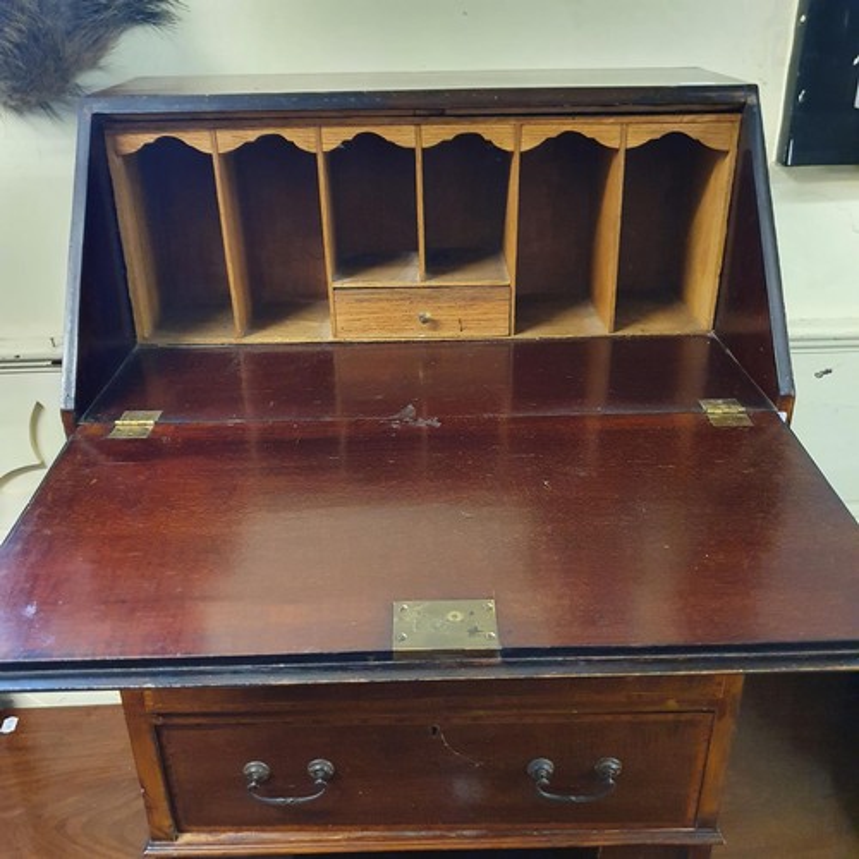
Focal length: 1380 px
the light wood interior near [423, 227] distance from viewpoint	1.59 metres
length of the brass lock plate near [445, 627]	0.09 metres
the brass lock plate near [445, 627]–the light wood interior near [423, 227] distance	0.57 metres
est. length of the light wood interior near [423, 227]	0.75 metres
